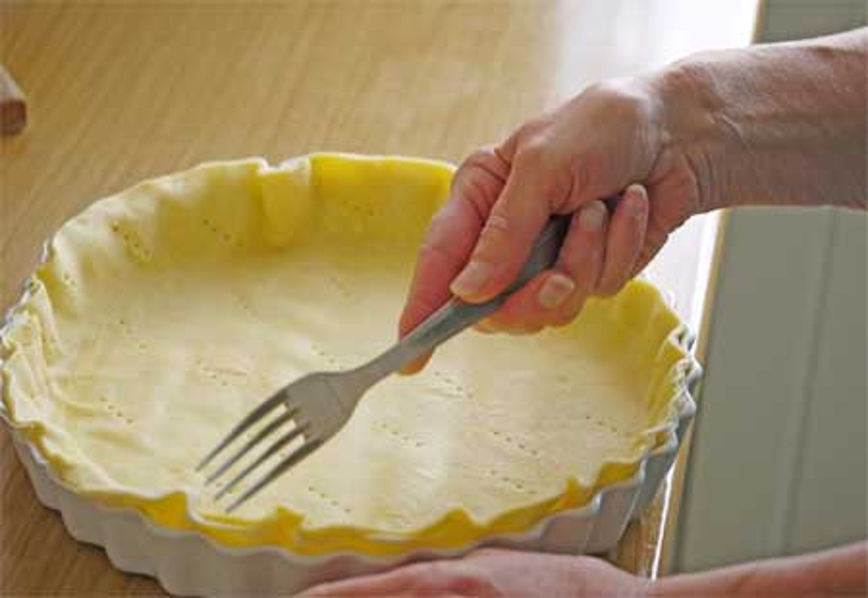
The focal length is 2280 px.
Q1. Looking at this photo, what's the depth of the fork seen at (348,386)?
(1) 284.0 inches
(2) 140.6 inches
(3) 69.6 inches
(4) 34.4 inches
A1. 4

